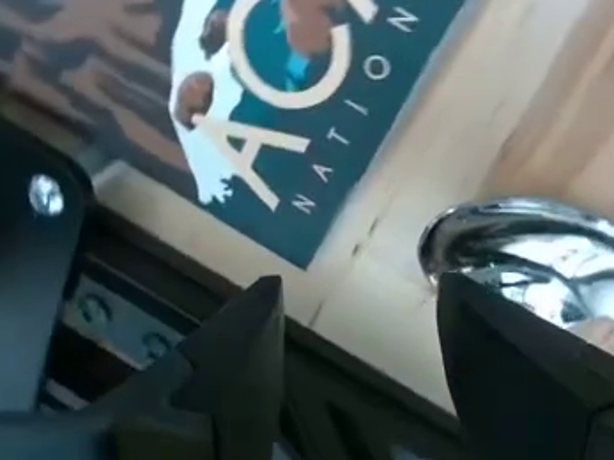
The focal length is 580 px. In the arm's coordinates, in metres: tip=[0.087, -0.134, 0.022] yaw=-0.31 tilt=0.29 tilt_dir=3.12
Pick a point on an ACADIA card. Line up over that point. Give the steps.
ACADIA card: pixel (319, 36)
Where the gripper would land: (390, 215)
Error right in the picture ≈ -0.017 m
Error up in the picture ≈ 0.043 m
Picture right, in the arm's axes = (cos(yaw), sin(yaw)) = (cos(-0.31), sin(-0.31)) = (0.952, -0.305)
Picture up, in the arm's axes = (-sin(yaw), cos(yaw)) = (0.305, 0.952)
Move = error right · picture right + error up · picture up = -0.017 · (0.952, -0.305) + 0.043 · (0.305, 0.952) = (-0.003, 0.046) m
Goal = tip + move = (0.087, -0.134) + (-0.003, 0.046) = (0.084, -0.088) m
Length of the move = √((-0.003)² + 0.046²) = 0.046 m
Lined up to begin with (within 0.02 m)? 0.046 ≥ 0.02, so no
